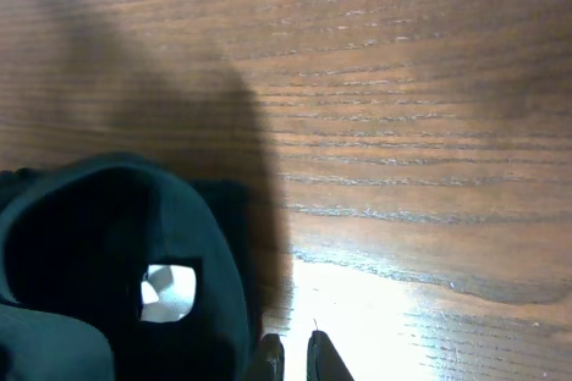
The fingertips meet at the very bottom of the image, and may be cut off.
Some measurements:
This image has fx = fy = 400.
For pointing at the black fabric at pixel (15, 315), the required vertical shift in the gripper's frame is down.
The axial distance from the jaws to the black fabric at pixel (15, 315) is 0.076 metres.
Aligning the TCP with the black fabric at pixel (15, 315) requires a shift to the left.
